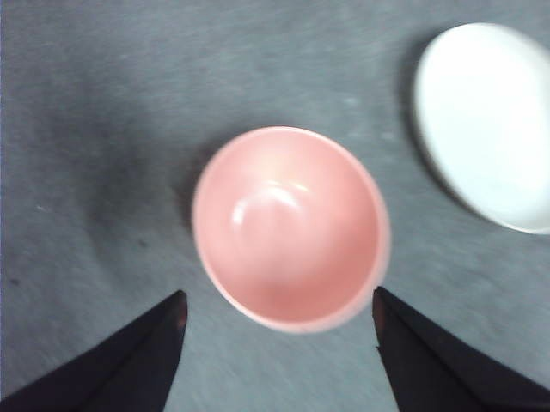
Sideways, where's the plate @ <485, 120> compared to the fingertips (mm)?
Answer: Right by 195 mm.
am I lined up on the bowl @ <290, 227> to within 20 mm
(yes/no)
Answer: No.
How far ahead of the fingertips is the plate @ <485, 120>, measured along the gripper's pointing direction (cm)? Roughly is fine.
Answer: Around 28 cm.
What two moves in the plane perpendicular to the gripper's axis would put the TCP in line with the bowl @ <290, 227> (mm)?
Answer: Right by 6 mm; down by 43 mm.
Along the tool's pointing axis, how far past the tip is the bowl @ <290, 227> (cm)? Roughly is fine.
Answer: Around 16 cm.
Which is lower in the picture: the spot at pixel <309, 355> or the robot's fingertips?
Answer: The spot at pixel <309, 355>.
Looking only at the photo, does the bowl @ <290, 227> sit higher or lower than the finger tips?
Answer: Higher.
